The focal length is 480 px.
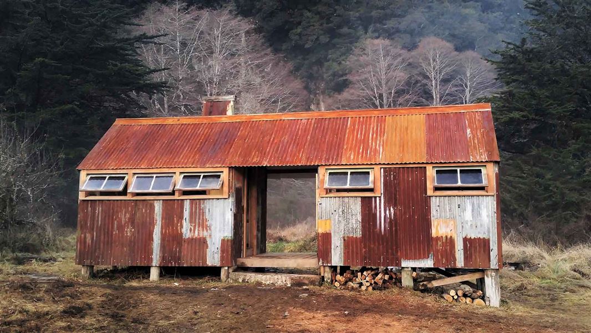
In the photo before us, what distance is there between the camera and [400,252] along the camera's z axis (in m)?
10.4

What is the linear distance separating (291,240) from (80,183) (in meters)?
10.7

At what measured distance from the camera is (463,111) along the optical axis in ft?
38.1

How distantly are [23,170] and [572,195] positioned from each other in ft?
68.2

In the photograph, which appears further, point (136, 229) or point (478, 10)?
point (478, 10)

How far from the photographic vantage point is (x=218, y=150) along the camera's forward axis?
11938 millimetres

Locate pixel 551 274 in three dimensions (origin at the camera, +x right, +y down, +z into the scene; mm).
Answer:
(7200, 3034, 13547)

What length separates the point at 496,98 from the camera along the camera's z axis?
21.3 meters

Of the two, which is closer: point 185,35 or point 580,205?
point 580,205

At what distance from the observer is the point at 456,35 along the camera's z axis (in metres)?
43.8

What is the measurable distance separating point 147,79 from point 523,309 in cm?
2183

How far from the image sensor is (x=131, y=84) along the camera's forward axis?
23.7 metres

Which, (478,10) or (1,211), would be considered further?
(478,10)

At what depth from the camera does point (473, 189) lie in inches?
412

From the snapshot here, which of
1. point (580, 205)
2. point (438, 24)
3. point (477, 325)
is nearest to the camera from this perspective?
point (477, 325)

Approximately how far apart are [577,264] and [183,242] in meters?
11.3

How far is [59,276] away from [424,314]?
9.01 meters

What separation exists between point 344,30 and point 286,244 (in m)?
22.4

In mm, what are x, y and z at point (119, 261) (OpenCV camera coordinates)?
(-4253, 2298, 11633)

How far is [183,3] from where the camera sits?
3309cm

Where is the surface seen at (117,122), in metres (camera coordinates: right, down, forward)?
(-5.06, -1.23, 13.66)

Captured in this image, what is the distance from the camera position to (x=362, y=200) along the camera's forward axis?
35.3 feet

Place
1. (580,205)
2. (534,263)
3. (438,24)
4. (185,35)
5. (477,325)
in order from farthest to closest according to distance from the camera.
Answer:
(438,24) → (185,35) → (580,205) → (534,263) → (477,325)
